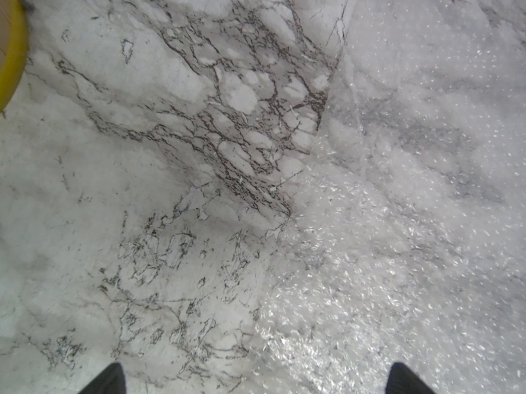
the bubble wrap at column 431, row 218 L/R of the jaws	Right.
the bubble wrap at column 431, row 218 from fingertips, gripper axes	Right: 5.9 inches, down: 0.9 inches, forward: 5.8 inches.
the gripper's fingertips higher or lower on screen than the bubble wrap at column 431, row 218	Lower.
